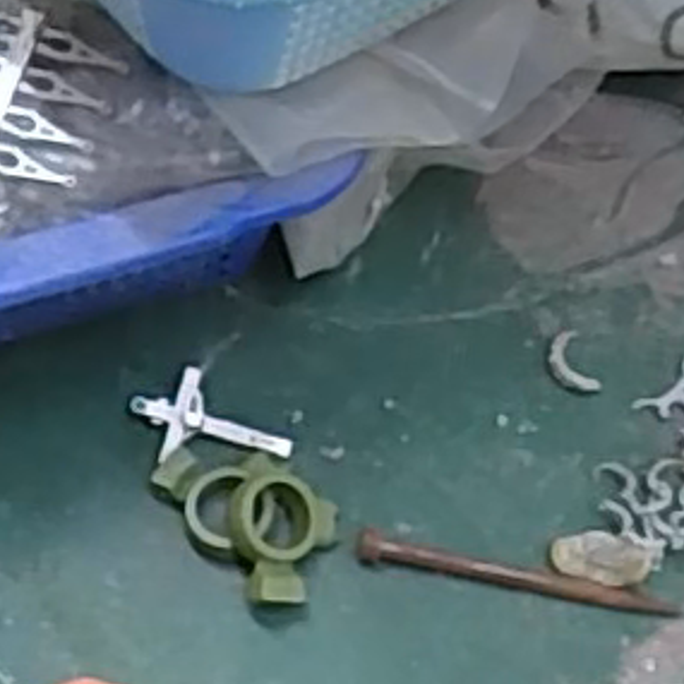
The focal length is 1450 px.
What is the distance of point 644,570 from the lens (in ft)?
1.387

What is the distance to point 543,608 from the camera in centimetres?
42.0

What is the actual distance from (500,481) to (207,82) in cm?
15.1

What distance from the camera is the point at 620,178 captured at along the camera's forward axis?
50.1cm

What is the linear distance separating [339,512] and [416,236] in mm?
104

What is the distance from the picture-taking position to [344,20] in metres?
0.359

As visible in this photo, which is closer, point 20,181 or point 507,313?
point 20,181

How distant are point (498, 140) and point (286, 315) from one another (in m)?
0.088

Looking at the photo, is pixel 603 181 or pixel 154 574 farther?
pixel 603 181

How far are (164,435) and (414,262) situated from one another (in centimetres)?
10.3

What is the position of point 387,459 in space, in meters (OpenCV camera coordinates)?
(0.014, 0.036, 0.443)

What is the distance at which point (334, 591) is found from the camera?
1.381 ft

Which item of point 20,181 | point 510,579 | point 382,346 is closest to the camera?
point 20,181

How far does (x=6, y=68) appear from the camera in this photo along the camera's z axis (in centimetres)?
38.5

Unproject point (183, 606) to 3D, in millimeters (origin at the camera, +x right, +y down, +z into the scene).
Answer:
(-46, 76, 417)

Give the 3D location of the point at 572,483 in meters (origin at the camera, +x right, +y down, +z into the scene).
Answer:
(0.070, 0.043, 0.441)

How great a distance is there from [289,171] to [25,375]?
12.9 centimetres

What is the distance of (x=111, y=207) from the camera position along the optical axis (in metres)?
0.384

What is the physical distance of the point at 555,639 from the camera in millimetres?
416

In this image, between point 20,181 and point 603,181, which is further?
point 603,181

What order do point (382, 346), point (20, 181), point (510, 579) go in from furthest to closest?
point (382, 346), point (510, 579), point (20, 181)

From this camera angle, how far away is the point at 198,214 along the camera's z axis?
1.258 ft

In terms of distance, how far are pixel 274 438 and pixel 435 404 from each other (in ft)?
0.170
